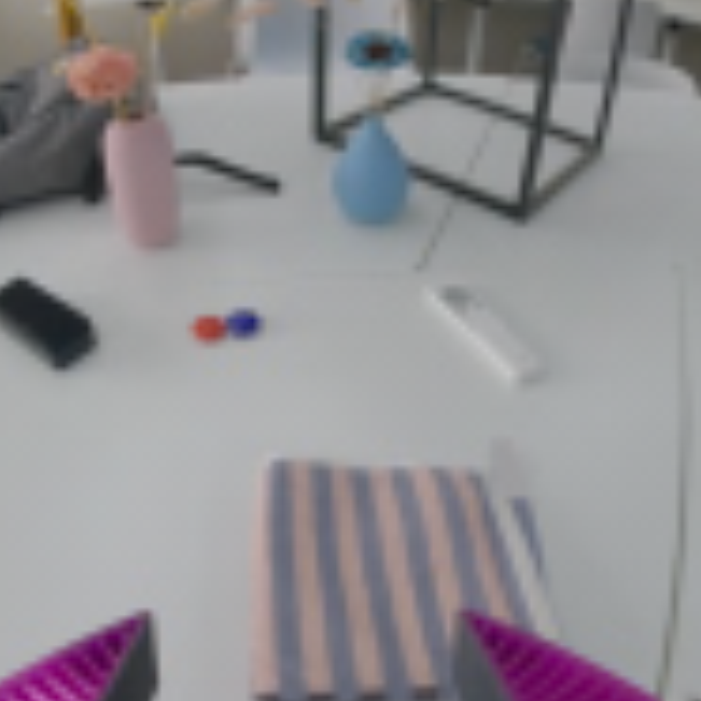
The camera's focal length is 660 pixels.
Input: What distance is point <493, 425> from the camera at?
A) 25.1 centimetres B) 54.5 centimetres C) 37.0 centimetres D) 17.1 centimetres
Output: B
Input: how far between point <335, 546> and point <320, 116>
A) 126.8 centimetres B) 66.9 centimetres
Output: B
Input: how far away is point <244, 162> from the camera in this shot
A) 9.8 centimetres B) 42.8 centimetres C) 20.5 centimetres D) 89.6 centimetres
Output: D
